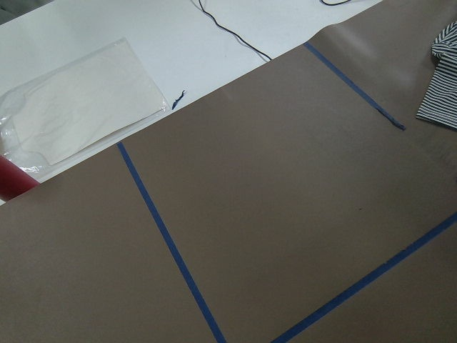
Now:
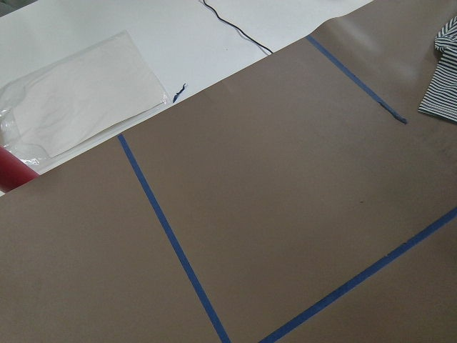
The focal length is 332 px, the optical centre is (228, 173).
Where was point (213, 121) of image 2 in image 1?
[212, 129]
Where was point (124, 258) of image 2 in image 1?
[124, 266]
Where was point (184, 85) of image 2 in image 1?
[183, 91]
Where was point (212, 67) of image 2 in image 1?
[211, 74]
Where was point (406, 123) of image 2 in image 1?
[404, 129]
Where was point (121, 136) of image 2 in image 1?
[121, 143]
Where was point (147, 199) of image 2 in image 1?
[146, 206]
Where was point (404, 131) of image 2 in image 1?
[402, 138]
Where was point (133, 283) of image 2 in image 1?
[132, 291]
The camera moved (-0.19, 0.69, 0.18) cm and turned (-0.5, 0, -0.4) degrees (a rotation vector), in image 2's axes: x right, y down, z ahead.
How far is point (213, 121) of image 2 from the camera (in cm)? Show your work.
Match in image 1: (212, 129)
Lens distortion: small
Without the rotation = (212, 129) rotated by (0.5, 0, 0.4) degrees = (212, 126)
Disparity in y = 126 - 121 = 5 px, too small to triangulate
Estimated depth ≈ 57.5 cm
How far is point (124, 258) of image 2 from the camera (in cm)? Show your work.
Match in image 1: (124, 266)
Lens distortion: small
Without the rotation = (124, 266) rotated by (0.5, 0, 0.4) degrees = (124, 262)
Disparity in y = 262 - 258 = 4 px, too small to triangulate
Estimated depth ≈ 47.9 cm
